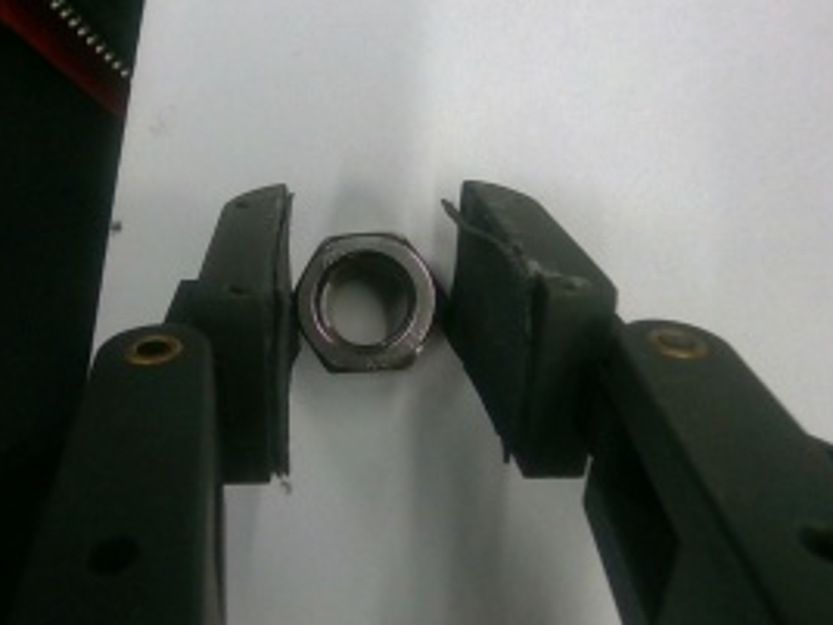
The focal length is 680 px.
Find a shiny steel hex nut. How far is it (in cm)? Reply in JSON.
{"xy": [374, 259], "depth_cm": 9.5}
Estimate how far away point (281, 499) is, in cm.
10.4
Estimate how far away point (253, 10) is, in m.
0.125
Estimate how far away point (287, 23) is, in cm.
12.3
